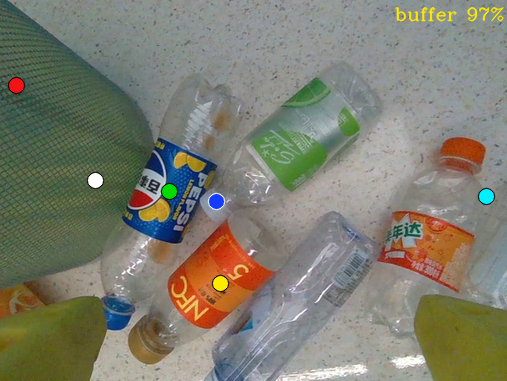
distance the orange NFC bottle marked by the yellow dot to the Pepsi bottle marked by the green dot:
85 mm.
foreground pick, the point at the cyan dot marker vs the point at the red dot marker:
The point at the red dot marker.
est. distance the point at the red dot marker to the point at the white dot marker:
81 mm.
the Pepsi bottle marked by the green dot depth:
255 mm.
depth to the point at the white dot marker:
232 mm.
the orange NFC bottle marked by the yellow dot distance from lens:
233 mm.
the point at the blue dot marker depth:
262 mm.
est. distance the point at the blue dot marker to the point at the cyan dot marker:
224 mm.
